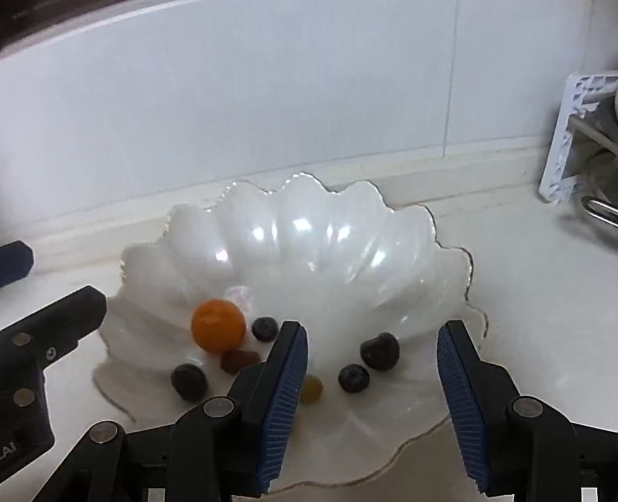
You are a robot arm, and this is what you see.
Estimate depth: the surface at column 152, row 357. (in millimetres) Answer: 292 mm from the camera.
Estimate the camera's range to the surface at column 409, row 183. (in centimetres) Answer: 42.8 cm.
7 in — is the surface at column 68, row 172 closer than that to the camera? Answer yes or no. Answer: No
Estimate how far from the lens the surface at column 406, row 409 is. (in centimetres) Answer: Approximately 24.3 cm.
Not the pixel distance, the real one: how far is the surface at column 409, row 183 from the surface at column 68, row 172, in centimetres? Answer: Roughly 37.3 cm in a straight line.
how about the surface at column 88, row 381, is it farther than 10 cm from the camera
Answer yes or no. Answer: Yes
